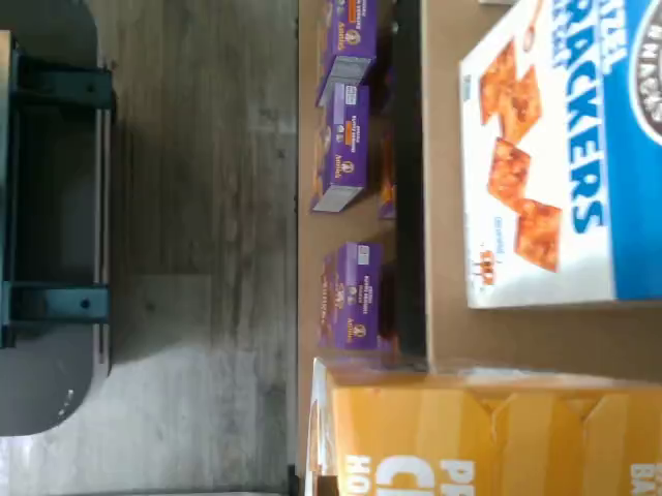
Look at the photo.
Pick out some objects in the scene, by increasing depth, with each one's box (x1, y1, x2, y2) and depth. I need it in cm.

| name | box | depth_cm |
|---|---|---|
| blue and white cracker box | [460, 0, 662, 308] | 24.7 |
| purple snack box | [333, 243, 383, 349] | 78.5 |
| purple snack box | [310, 83, 369, 213] | 80.5 |
| purple snack box | [317, 0, 378, 105] | 82.8 |

